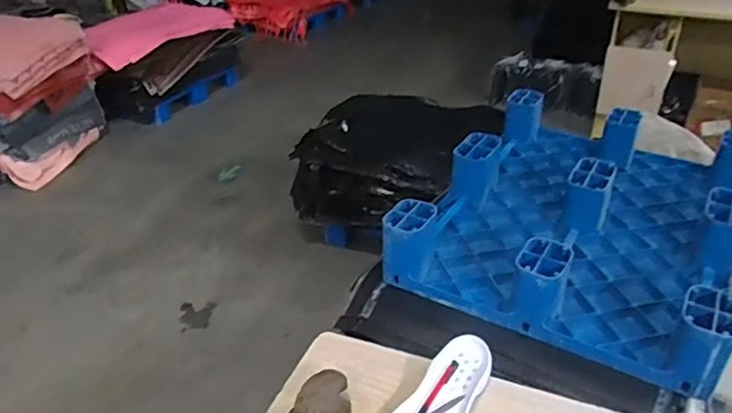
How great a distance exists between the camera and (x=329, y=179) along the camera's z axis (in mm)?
2152

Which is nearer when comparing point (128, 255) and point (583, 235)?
point (583, 235)

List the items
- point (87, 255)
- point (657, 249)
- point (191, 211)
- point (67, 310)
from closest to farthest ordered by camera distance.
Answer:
point (657, 249) → point (67, 310) → point (87, 255) → point (191, 211)

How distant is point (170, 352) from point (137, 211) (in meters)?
0.91

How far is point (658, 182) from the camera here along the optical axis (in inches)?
56.16

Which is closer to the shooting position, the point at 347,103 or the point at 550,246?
the point at 550,246

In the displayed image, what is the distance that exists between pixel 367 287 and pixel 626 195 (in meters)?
0.68

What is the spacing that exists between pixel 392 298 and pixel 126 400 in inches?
42.34

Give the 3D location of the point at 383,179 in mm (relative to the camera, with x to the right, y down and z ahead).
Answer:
(62, -93, 2063)

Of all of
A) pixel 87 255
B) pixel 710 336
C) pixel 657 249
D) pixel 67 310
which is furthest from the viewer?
pixel 87 255

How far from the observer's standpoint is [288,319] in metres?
2.05

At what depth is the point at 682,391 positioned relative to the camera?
0.91 m

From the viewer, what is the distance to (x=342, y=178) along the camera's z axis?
83.26 inches

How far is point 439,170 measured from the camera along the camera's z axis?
7.010 feet

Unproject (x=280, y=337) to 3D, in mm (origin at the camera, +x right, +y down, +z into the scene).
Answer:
(-296, 452, 2014)

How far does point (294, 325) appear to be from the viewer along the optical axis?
2.03 metres

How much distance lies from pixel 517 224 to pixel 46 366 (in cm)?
152.2

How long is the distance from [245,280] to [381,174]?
63.6 cm

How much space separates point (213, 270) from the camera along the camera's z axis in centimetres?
234.9

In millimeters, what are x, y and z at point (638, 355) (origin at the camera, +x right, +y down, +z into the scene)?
(450, 246, 961)

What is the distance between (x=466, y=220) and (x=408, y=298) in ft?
0.93

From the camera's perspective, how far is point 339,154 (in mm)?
2223
